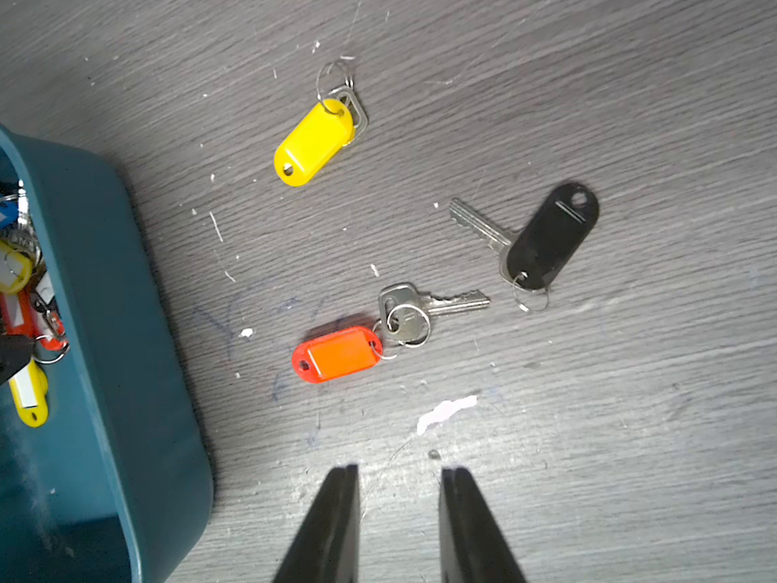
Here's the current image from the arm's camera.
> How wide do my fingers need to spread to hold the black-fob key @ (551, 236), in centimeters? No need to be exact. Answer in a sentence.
To fit around the black-fob key @ (551, 236), the fingers should spread 2 centimeters.
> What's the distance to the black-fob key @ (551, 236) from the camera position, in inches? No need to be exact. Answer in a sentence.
The depth of the black-fob key @ (551, 236) is 8 inches.
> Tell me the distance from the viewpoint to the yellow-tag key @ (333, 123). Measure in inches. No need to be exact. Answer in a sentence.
In camera coordinates, the yellow-tag key @ (333, 123) has a depth of 9 inches.
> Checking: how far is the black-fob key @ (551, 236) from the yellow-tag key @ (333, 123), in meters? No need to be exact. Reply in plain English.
Straight-line distance, the black-fob key @ (551, 236) to the yellow-tag key @ (333, 123): 0.11 meters.
